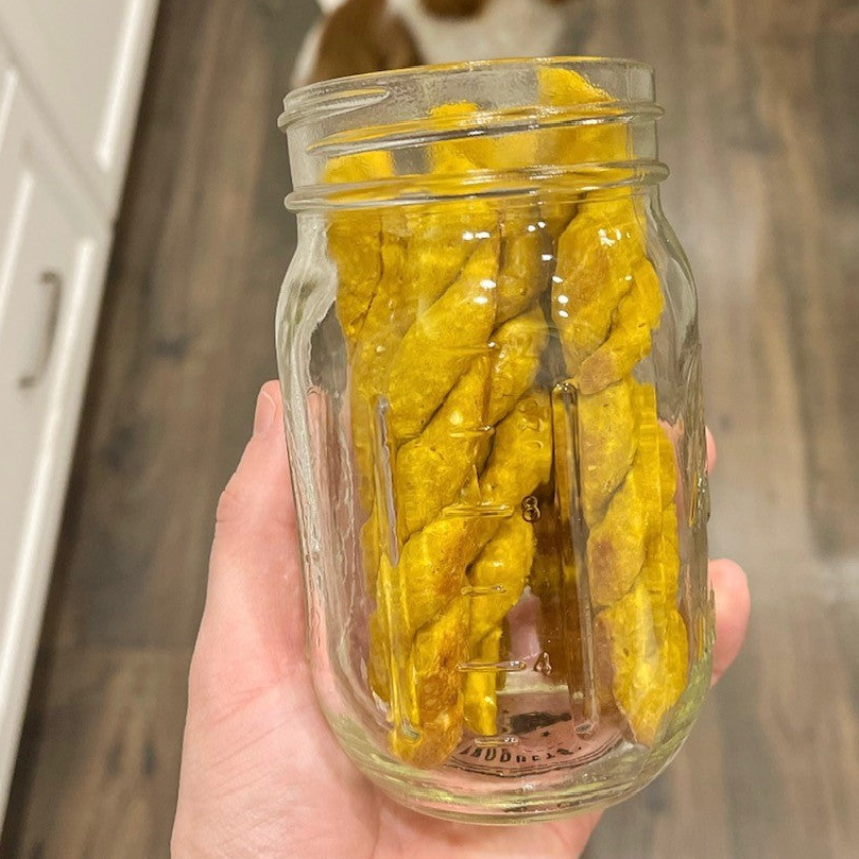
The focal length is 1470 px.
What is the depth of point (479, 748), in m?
0.28
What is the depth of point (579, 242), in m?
0.25
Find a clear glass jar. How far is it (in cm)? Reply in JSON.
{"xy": [495, 434], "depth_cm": 25.5}
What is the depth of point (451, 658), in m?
0.26
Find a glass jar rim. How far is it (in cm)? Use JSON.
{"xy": [465, 117], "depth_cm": 24.7}
